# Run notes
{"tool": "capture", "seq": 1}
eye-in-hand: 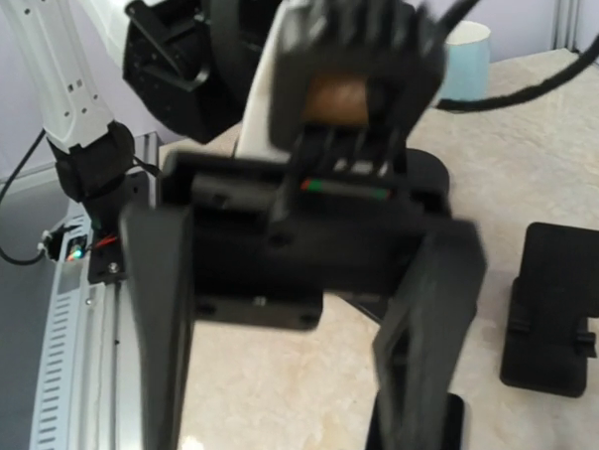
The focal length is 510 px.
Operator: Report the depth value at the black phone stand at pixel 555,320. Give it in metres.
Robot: 0.357 m
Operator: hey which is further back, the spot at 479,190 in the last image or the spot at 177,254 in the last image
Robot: the spot at 479,190 in the last image
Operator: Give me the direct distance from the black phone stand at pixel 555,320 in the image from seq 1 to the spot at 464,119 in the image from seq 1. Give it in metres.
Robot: 0.384 m
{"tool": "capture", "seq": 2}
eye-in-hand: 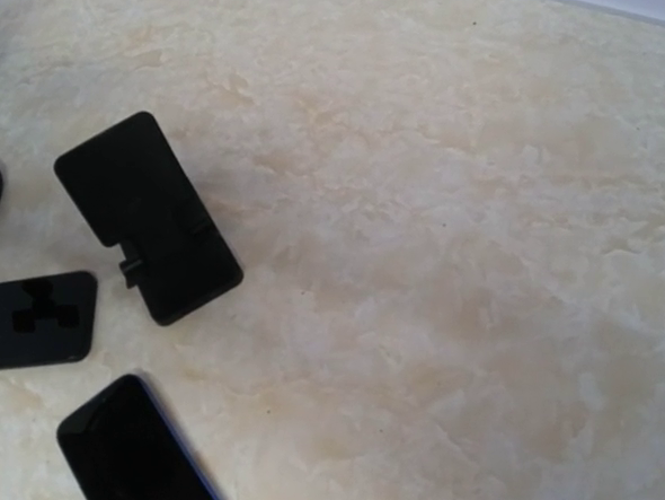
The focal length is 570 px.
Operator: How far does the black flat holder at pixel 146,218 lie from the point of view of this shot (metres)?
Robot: 0.357 m
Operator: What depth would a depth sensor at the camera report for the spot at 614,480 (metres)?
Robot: 0.298 m
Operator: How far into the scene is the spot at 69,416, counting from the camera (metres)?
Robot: 0.352 m
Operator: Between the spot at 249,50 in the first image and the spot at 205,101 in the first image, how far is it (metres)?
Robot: 0.054 m
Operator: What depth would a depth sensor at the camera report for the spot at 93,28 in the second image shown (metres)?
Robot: 0.593 m
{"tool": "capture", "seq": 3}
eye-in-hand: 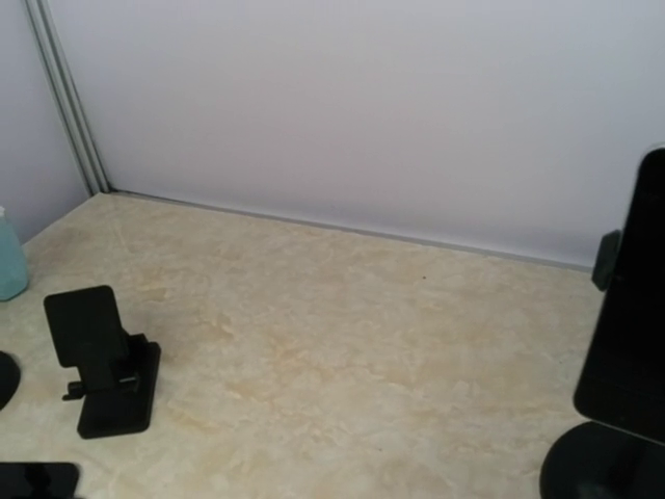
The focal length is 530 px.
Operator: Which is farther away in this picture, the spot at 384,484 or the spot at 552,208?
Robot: the spot at 552,208
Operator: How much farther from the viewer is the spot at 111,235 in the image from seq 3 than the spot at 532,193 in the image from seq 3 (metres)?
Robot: 0.195 m
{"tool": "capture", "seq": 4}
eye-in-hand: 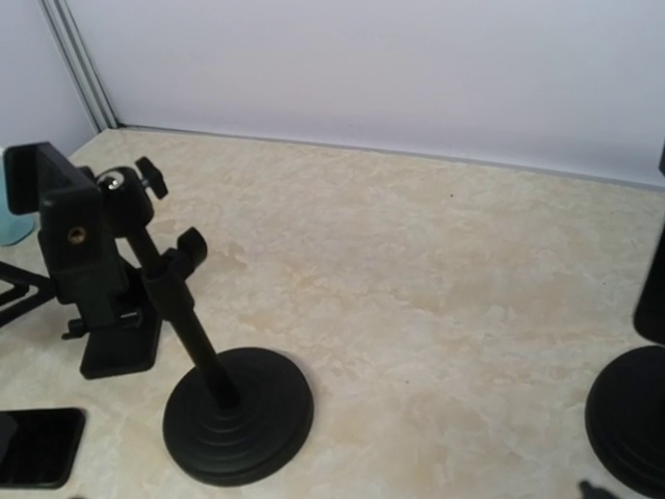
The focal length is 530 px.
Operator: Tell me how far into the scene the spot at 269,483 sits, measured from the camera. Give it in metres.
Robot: 0.333 m
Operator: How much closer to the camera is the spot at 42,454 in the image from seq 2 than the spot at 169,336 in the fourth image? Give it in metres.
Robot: 0.104 m
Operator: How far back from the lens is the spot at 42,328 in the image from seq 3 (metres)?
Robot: 0.595 m
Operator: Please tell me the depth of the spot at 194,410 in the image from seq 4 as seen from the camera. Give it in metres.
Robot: 0.366 m
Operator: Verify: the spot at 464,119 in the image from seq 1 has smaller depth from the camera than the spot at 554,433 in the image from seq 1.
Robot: no
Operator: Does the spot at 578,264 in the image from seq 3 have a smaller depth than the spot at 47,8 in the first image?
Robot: no
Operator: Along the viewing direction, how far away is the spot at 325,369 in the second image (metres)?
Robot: 0.358 m
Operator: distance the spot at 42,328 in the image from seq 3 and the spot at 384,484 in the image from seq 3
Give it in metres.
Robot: 0.453 m
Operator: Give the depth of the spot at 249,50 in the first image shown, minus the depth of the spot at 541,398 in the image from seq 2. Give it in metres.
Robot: -0.129 m
